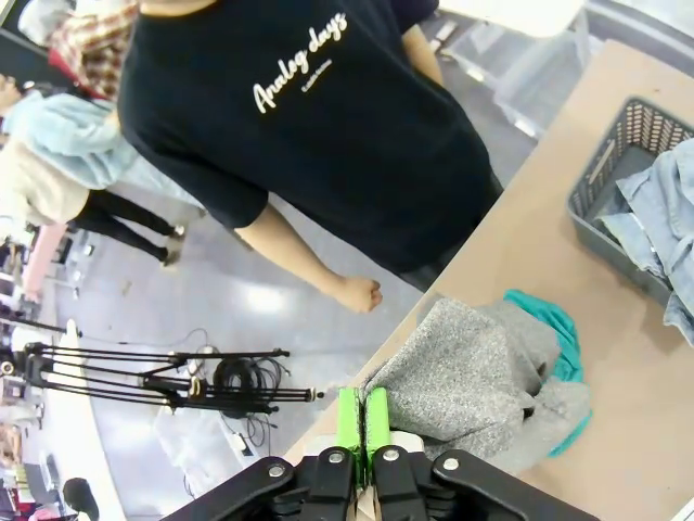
The depth offset of point (482, 268) relative to point (564, 352) is 140 mm.
Of point (410, 153) and point (176, 500), the one sitting further away is point (176, 500).
The estimated depth of point (292, 278) from the camera is 2046 mm.
Measured in 3D, the distance from point (176, 500) to point (410, 153) is 2766 mm.
The nearer to the camera, of point (295, 91) and point (352, 182), is point (295, 91).
